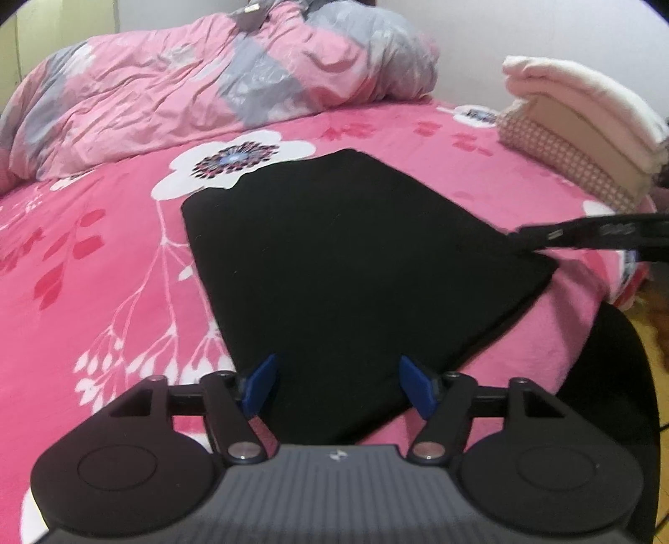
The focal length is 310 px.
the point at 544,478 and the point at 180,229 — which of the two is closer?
the point at 544,478

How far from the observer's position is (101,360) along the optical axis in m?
0.172

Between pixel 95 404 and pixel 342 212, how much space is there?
9.98 inches

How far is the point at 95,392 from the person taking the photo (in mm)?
152

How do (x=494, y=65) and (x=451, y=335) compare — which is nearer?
(x=451, y=335)

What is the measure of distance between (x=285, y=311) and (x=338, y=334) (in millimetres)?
39

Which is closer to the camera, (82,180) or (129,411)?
(129,411)

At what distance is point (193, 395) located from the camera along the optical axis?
90mm

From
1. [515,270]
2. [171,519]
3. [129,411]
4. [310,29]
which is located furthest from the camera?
[310,29]

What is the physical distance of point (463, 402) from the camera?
8.2cm

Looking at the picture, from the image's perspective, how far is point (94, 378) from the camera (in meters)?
0.160

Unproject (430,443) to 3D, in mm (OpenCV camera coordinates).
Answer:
(22, 37, 63)

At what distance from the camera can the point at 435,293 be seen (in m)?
0.198

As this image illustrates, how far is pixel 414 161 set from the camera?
398 millimetres

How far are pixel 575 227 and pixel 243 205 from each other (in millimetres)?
291

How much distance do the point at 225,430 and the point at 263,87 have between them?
0.642 m

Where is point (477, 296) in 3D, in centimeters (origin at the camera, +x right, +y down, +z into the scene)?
(9.5, 0.7, 19.5)

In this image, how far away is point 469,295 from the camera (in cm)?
19.7

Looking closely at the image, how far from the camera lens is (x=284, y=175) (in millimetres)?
346

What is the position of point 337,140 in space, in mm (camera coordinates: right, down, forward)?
(1, -236, 468)

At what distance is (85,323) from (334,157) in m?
0.338

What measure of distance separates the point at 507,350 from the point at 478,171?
11.93 inches

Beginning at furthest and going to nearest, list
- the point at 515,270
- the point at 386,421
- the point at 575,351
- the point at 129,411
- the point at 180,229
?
the point at 180,229 → the point at 515,270 → the point at 575,351 → the point at 386,421 → the point at 129,411
